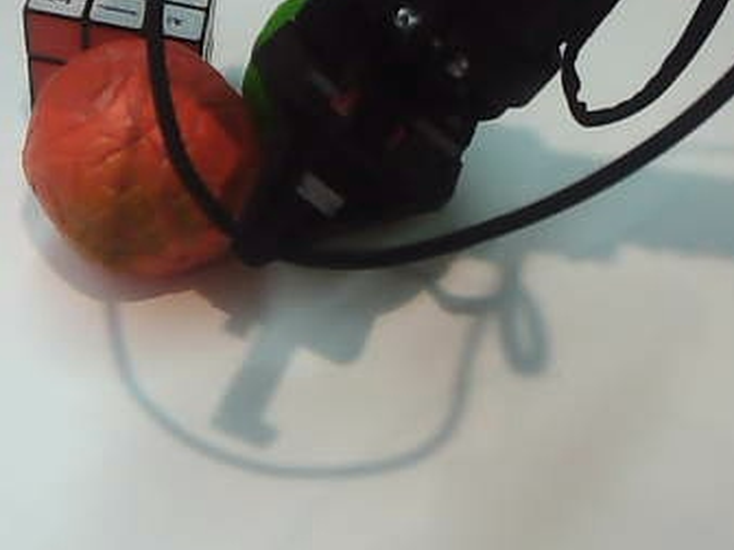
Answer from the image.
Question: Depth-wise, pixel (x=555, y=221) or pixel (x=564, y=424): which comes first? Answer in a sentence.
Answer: Pixel (x=564, y=424) sits closer.

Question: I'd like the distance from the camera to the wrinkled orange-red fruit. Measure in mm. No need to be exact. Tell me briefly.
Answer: Approximately 299 mm.

